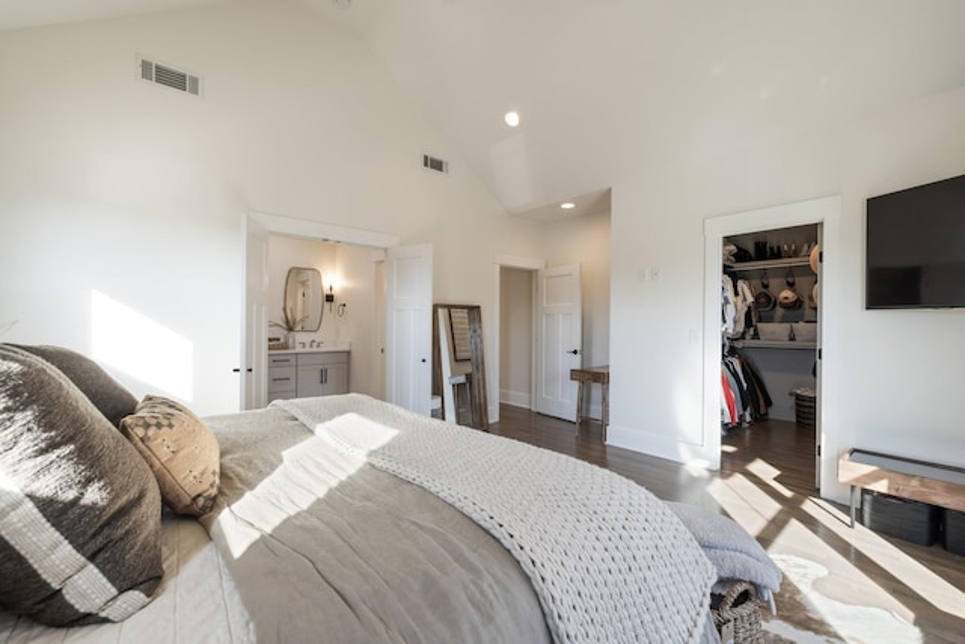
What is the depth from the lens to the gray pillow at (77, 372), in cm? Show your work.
Edges: (8, 343), (117, 426)
True size across the view ≈ 40.6 cm
Size in the image = sqrt((117 - 8)^2 + (426 - 343)^2) = 137 px
Focal length ≈ 420 px
Distance = focal length * true size / size in the image = 420 * 40.6 / 137 = 124.5 cm
